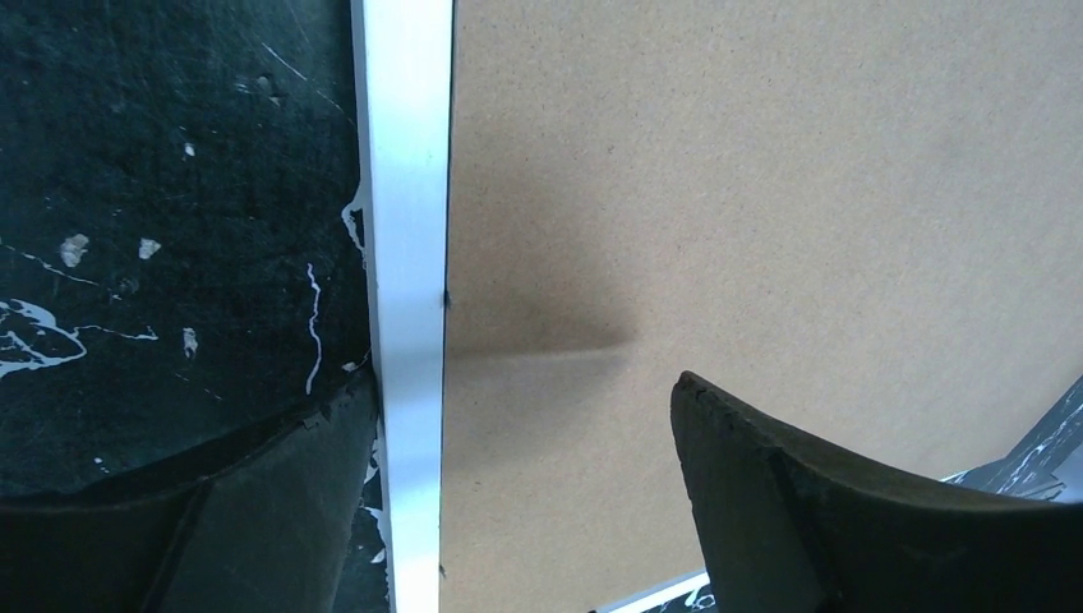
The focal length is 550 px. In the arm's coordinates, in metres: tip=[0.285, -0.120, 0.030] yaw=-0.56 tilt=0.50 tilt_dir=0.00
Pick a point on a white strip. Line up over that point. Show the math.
White strip: at (404, 26)
Spot straight below the gripper: (511, 360)
Error right in the image ≈ -0.020 m
Error up in the image ≈ 0.086 m
Image right, in the arm's axes = (cos(yaw), sin(yaw)) = (cos(-0.56), sin(-0.56)) = (0.847, -0.531)
Image up, in the arm's axes = (-sin(yaw), cos(yaw)) = (0.531, 0.847)
Move = error right × image right + error up × image up = -0.020 × (0.847, -0.531) + 0.086 × (0.531, 0.847) = (0.029, 0.083) m
Target = tip + move = (0.285, -0.120) + (0.029, 0.083) = (0.314, -0.037) m
Length of the move = √(0.029² + 0.083²) = 0.088 m
Lined up already (within 0.02 m)? 0.088 ≥ 0.02, so no
